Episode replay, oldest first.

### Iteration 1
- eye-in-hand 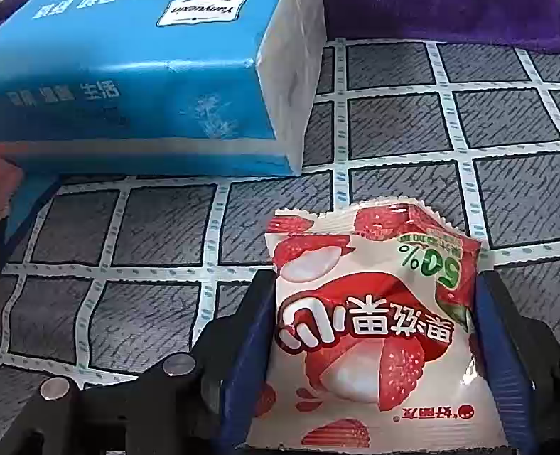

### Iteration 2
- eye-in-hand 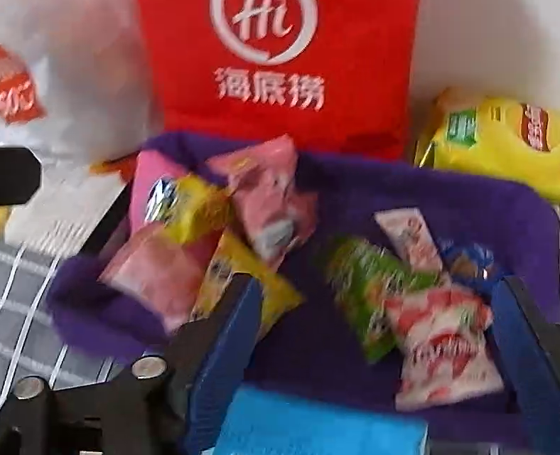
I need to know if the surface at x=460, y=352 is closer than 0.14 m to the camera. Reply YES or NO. NO.
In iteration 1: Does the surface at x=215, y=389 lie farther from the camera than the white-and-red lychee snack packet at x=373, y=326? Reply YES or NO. NO.
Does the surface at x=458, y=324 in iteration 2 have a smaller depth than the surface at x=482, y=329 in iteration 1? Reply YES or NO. NO.
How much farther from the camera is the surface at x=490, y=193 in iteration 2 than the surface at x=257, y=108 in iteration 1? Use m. 0.198 m.
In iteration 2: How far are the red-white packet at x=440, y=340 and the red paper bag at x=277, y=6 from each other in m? Approximately 0.250 m.
